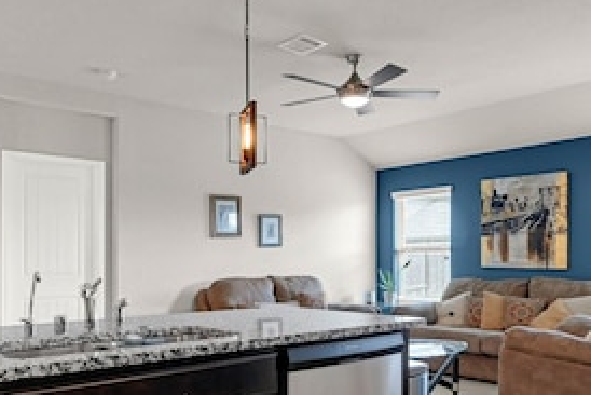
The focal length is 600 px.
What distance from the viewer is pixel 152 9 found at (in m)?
4.19

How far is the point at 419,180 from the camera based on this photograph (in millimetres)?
8270

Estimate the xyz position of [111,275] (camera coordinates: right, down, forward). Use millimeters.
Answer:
(-1856, 817, 6098)

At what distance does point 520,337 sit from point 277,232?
404cm

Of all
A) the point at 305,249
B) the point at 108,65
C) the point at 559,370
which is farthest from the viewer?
the point at 305,249

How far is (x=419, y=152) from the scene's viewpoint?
7998 mm

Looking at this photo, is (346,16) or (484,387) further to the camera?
(484,387)

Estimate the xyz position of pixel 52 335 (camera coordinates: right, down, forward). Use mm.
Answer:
(-869, 506, 2144)

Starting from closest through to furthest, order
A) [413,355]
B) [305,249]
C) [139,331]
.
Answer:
[139,331]
[413,355]
[305,249]

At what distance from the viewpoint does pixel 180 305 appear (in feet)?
21.4

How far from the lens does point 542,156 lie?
695 cm

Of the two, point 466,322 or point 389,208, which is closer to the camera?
point 466,322

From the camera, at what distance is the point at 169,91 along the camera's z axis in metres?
6.20

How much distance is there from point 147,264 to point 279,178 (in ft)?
6.82

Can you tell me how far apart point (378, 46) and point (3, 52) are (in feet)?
9.76

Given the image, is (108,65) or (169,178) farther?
(169,178)

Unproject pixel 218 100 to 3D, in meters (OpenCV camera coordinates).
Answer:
(-0.79, -0.97, 6.51)

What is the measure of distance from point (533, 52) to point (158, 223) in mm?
3956

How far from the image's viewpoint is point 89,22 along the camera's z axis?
4433 millimetres

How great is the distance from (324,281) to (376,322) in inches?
218

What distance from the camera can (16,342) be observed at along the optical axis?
6.53ft

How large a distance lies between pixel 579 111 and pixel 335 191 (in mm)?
3226

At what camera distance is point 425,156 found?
8059 mm
